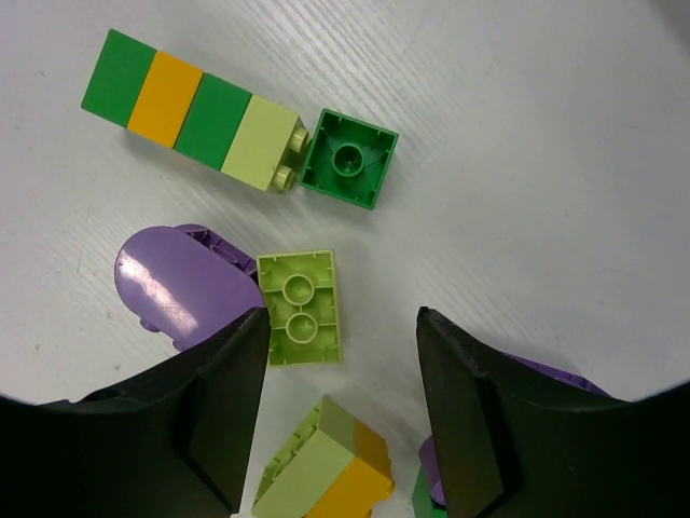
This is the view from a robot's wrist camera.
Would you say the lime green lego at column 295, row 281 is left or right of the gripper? For alignment with the lime green lego at column 295, row 281, the direction of travel is left.
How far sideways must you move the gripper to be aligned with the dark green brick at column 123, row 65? The left-right offset of the dark green brick at column 123, row 65 with respect to the end effector is 8.1cm left.
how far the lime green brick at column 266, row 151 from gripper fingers The lime green brick at column 266, row 151 sits 6.7cm from the gripper's fingertips.
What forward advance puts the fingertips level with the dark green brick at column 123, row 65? The along-axis distance from the fingertips to the dark green brick at column 123, row 65 works out to 7.3cm.
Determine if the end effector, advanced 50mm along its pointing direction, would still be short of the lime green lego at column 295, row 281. no
